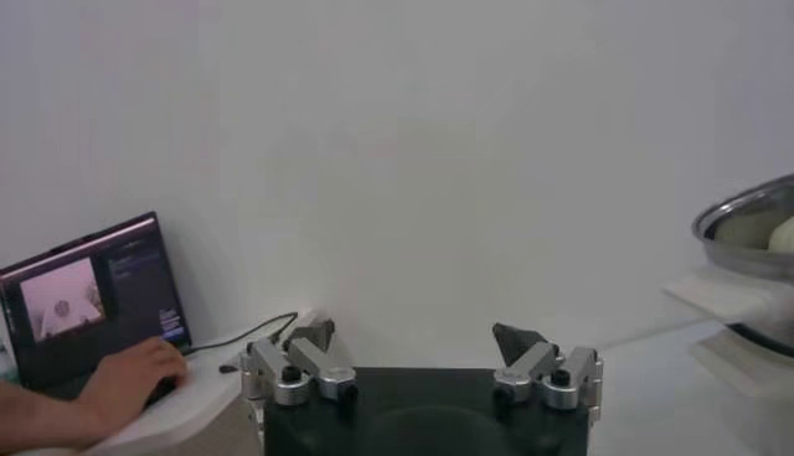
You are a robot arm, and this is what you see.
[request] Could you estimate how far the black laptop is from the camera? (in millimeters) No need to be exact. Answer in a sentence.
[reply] It's 735 millimeters away.
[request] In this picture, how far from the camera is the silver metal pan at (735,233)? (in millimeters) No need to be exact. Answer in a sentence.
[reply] I'd say 385 millimeters.
